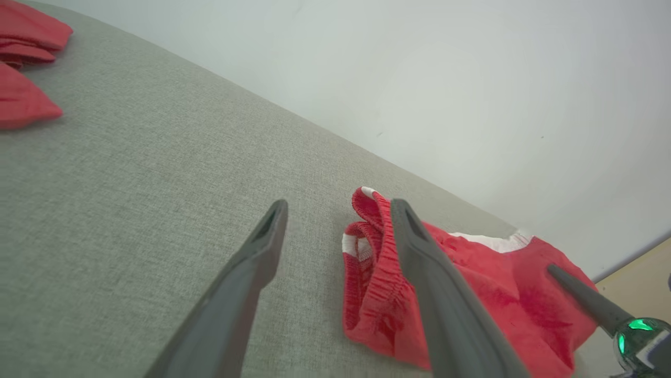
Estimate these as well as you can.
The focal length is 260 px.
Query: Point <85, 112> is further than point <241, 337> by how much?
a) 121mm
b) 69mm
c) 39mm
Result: a
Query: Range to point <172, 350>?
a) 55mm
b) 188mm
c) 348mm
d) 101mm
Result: a
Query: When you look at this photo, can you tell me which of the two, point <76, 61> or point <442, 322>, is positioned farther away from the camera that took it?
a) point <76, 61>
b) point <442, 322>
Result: a
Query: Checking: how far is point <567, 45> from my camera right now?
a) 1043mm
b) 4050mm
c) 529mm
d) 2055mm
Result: c
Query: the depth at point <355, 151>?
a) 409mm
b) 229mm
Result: a
